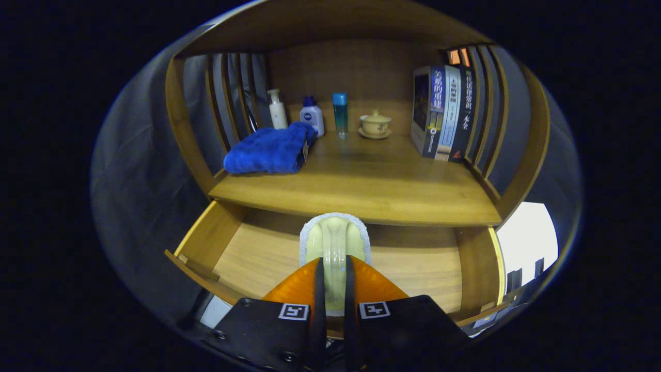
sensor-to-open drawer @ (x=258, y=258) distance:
0.306 meters.
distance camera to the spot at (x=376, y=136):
0.430 meters.
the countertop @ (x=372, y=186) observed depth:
0.281 meters.
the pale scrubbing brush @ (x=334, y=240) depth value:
0.146 meters.
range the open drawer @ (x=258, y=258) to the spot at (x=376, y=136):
0.452 meters.
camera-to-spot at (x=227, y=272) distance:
0.275 meters.
